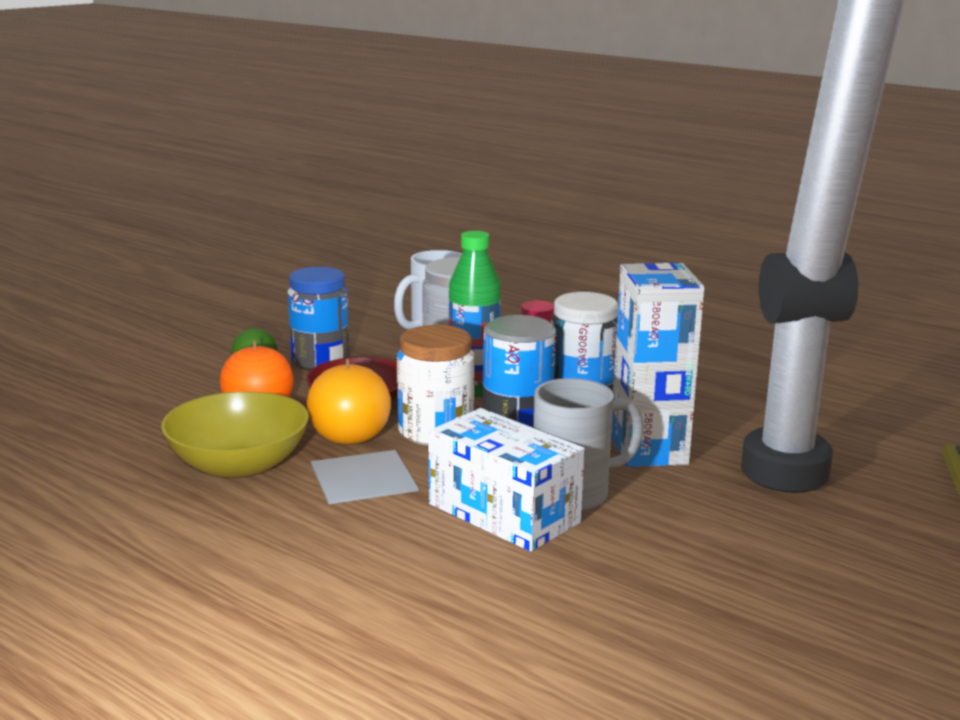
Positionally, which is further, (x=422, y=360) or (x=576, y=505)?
(x=422, y=360)

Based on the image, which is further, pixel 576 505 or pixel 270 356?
pixel 270 356

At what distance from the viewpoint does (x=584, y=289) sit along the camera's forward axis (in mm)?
1667

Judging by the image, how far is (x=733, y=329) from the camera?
1.519 meters

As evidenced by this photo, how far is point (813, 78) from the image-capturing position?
366.8 centimetres

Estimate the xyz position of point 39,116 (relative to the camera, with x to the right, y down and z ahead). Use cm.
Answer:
(-109.3, -60.4, 289.3)

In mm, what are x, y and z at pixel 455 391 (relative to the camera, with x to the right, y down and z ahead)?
(-24, 31, 1165)

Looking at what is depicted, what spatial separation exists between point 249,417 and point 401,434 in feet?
0.513

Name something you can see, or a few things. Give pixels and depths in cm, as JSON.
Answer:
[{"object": "tile", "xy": [363, 476], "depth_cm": 111.7}, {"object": "jar", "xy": [318, 316], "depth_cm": 133.8}]

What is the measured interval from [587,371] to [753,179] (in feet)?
4.080

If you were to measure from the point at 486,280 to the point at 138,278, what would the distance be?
66.1 cm

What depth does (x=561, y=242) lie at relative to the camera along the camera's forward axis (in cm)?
189.2

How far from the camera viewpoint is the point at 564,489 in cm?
101.0

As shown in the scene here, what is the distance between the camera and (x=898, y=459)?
46.09 inches

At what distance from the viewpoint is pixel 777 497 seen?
1.093 meters

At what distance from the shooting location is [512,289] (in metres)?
1.663

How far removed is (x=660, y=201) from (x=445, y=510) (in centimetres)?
123.3

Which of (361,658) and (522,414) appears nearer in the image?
(361,658)
